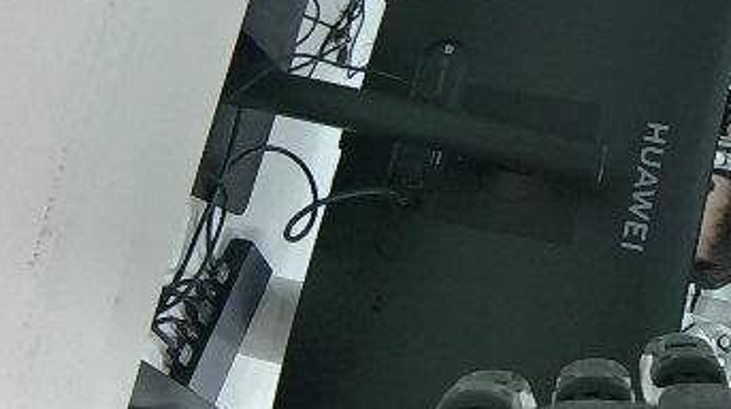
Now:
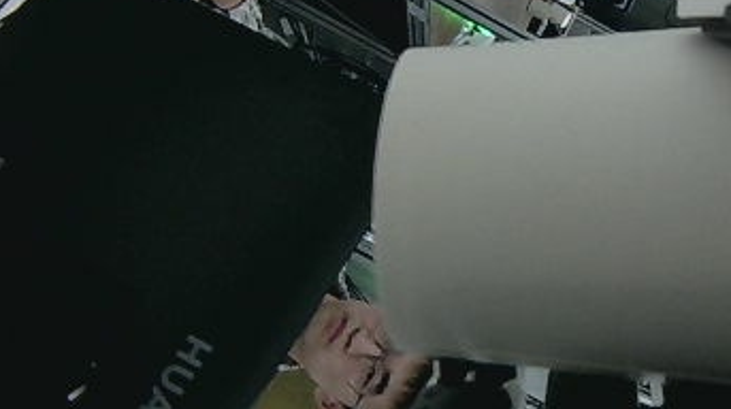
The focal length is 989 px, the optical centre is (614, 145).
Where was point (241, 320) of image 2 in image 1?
[681, 101]
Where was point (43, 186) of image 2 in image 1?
[490, 53]
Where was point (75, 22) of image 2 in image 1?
out of view
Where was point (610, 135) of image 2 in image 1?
out of view
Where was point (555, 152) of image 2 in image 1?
out of view
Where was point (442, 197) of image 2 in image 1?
out of view
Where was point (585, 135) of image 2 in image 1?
out of view
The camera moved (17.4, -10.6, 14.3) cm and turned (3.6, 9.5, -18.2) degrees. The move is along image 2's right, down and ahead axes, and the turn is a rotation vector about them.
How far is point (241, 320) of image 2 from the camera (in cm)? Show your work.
Same point in image 1: (681, 101)
Lens distortion: small
Without the rotation = (681, 101) rotated by (-3.6, -9.5, 18.2) degrees = (520, 159)
Shift in x = 520 − 241 = 279 px
Pixels from centre = 520 − 614 = -94 px
Depth = (focal length × move right − pixels from centre × move ahead) ÷ shift = (989 × 17.4 − (-94) × 14.3) ÷ 279 = (17208.6 − (-1344.2)) ÷ 279 = 18552.8 ÷ 279 = 66.5 cm
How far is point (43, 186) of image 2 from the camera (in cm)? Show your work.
Same point in image 1: (490, 53)
Lens distortion: small
Without the rotation = (490, 53) rotated by (-3.6, -9.5, 18.2) degrees = (349, 51)
Shift in x = 349 − 43 = 306 px
Pixels from centre = 349 − 614 = -265 px
Depth = (focal length × move right − pixels from centre × move ahead) ÷ shift = (989 × 17.4 − (-265) × 14.3) ÷ 306 = (17208.6 − (-3789.5)) ÷ 306 = 20998.1 ÷ 306 = 68.6 cm
